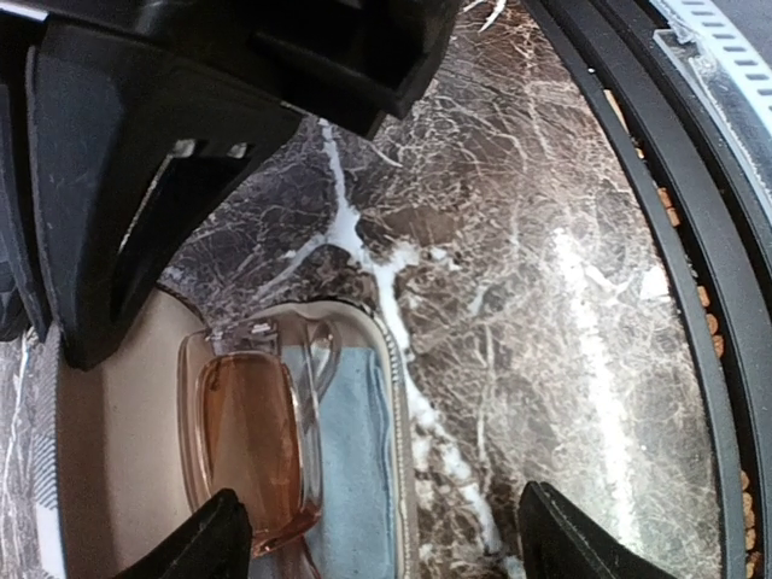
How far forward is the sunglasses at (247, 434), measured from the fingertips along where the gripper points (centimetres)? 3 centimetres or so.
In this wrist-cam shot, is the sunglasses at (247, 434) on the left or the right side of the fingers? That's left.
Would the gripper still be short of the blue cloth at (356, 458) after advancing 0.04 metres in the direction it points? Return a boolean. false
